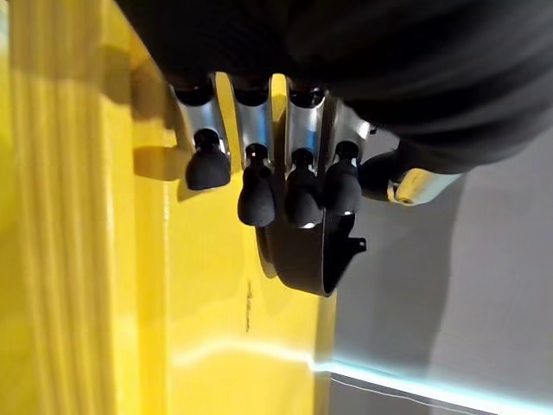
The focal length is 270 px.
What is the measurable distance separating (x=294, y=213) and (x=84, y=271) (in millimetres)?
82

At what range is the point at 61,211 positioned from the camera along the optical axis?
0.099 m

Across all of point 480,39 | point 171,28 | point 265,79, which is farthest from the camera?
point 265,79

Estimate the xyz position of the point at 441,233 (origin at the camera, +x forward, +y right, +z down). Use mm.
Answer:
(723, 424, 27)

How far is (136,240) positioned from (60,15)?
80mm

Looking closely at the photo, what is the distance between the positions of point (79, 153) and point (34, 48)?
0.037 m

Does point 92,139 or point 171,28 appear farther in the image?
point 92,139

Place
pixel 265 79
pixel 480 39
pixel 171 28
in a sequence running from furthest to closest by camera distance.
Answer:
pixel 265 79, pixel 171 28, pixel 480 39

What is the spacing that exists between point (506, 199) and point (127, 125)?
838 mm

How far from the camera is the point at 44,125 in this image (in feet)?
0.311

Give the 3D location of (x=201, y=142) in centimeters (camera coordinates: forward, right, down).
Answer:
(10.5, -3.1, -3.2)

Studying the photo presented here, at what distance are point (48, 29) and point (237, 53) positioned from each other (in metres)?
0.076

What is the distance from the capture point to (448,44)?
0.041 meters

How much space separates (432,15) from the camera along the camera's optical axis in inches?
1.53

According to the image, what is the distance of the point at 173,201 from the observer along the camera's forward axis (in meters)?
0.119

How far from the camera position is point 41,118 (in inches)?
3.72

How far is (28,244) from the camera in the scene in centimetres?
10.2

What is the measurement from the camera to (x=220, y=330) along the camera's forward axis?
15.7 cm

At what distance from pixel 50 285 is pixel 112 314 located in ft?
0.086

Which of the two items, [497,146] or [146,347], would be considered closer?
[497,146]

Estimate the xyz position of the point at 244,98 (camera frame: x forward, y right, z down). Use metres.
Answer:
(0.098, -0.014, -0.045)

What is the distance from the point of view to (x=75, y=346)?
10.5 centimetres

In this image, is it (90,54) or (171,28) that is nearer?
(171,28)
